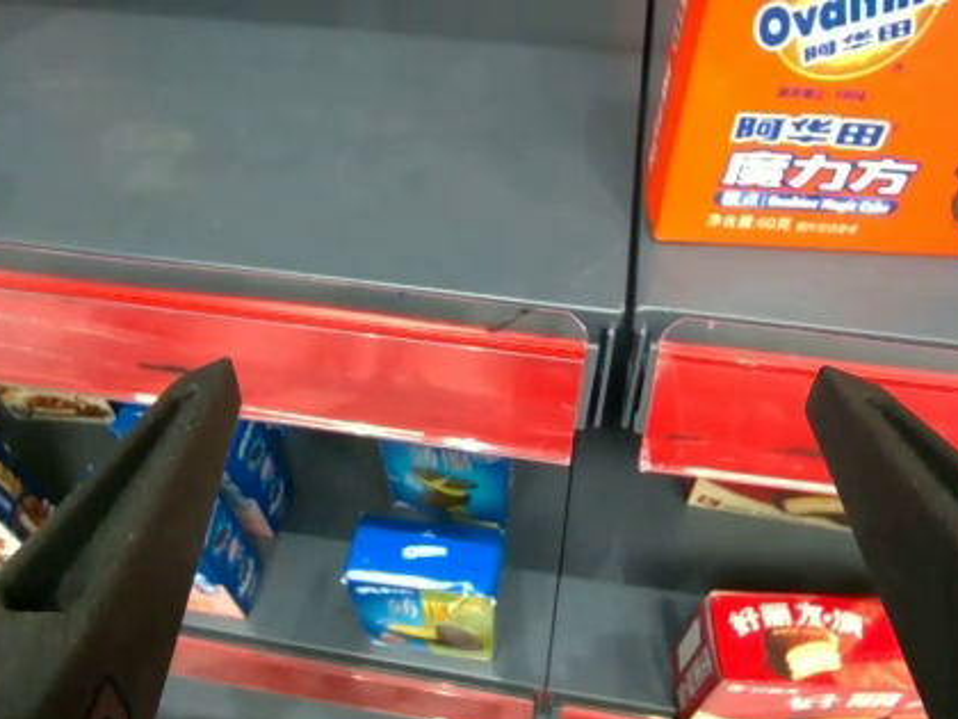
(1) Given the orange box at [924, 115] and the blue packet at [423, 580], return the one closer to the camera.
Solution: The orange box is closer.
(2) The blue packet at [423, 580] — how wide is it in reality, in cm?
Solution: I'd say 9.8 centimeters.
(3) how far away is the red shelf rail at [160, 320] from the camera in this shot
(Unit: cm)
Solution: Its depth is about 23.1 centimeters.
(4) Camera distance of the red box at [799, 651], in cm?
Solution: Somewhere near 48.1 centimeters.
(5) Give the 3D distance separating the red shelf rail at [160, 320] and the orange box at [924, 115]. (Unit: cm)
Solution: Looks like 22.2 centimeters.
